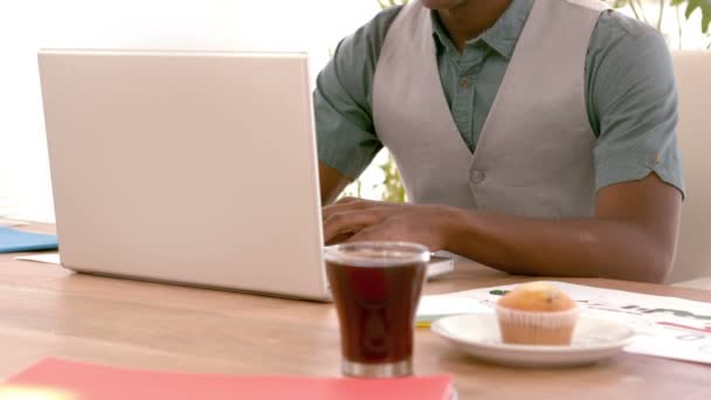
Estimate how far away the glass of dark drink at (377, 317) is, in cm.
151.6
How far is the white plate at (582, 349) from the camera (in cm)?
156.9
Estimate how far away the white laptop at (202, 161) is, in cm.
184.4
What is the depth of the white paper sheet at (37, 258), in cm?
214.7
